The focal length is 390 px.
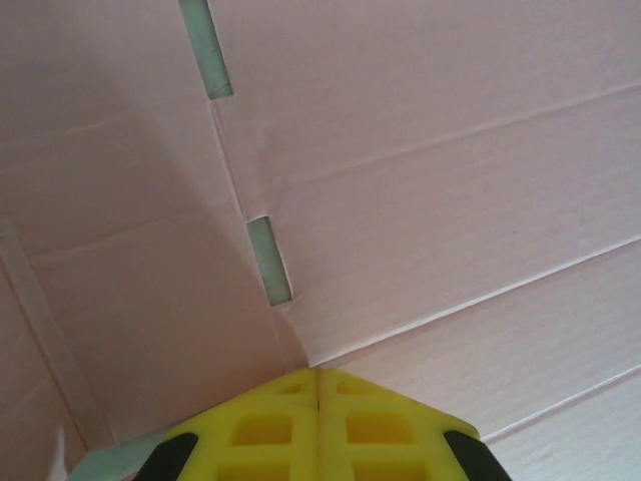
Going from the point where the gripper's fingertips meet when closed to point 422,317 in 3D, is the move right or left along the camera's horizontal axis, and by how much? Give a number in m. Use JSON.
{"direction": "right", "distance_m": 0.026}

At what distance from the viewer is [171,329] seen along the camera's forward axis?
8.2 centimetres

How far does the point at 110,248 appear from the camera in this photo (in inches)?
3.05

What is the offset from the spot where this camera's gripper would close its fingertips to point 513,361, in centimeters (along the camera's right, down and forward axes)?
(5.5, -0.2, 1.6)

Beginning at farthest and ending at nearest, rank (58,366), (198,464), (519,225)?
1. (519,225)
2. (58,366)
3. (198,464)

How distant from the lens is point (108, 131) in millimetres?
74

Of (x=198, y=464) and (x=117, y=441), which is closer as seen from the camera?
(x=198, y=464)

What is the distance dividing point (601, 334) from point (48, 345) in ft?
0.47

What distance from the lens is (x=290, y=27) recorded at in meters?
0.08

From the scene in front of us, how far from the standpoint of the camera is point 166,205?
0.08 metres

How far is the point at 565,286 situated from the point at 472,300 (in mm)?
30

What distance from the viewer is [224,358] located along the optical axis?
8.6 cm

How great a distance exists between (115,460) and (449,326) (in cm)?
8.4

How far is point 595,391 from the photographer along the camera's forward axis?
11.9cm

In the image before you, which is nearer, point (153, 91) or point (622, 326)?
point (153, 91)

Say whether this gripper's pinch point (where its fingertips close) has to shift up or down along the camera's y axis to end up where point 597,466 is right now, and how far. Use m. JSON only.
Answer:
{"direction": "down", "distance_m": 0.037}

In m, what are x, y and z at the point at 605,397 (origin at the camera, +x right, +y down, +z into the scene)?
(0.090, 0.048, 0.121)

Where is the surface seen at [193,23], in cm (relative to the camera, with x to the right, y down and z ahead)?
(-2.3, -4.2, 7.4)

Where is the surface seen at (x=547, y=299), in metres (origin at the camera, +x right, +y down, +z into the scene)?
(0.064, 0.016, 0.108)

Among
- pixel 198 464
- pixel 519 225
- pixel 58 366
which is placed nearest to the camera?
pixel 198 464

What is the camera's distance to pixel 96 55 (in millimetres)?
71

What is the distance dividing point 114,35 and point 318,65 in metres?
0.04

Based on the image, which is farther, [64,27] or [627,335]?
[627,335]

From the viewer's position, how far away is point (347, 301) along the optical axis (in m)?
0.09

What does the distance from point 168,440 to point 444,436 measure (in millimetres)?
43

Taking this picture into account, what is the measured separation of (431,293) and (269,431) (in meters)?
0.05

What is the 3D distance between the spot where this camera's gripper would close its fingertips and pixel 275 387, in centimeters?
1.7
